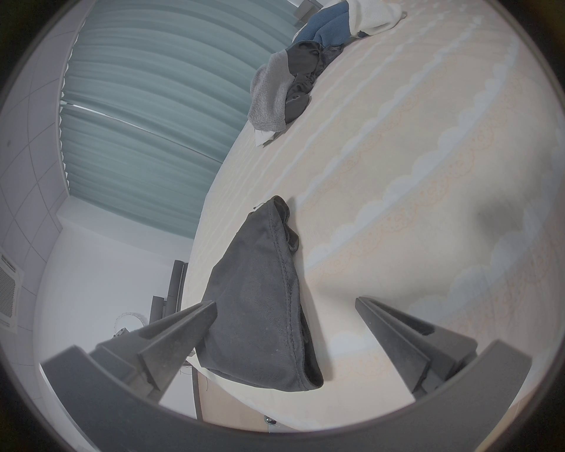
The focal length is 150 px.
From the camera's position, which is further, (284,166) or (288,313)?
(284,166)

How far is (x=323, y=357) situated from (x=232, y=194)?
1.569 feet

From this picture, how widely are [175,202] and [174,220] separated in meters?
0.411

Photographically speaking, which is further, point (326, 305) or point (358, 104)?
point (358, 104)

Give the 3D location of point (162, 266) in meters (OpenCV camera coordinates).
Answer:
(-2.136, 0.717, 2.243)

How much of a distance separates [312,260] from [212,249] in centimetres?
42.7

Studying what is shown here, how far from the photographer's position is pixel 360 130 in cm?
13.3

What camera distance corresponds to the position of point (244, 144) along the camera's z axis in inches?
26.08

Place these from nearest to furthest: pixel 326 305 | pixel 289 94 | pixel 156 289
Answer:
pixel 326 305
pixel 289 94
pixel 156 289

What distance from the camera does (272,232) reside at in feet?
0.531

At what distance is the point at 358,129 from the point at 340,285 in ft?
0.510

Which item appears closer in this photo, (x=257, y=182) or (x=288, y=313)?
(x=288, y=313)

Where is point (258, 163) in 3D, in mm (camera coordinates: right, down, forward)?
(-59, -156, 363)

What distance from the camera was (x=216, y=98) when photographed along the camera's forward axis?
42.15 inches

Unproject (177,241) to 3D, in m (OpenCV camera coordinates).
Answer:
(-1.819, 0.259, 2.320)

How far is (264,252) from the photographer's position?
0.165 m

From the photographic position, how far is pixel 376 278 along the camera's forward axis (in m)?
0.087

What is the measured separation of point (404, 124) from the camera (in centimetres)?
9.3

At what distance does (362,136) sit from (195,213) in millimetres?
2442

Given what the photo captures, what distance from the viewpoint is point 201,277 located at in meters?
0.522

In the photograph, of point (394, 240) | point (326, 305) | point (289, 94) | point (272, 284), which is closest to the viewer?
point (394, 240)

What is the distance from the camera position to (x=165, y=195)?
1767mm

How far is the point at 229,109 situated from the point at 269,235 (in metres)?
1.578
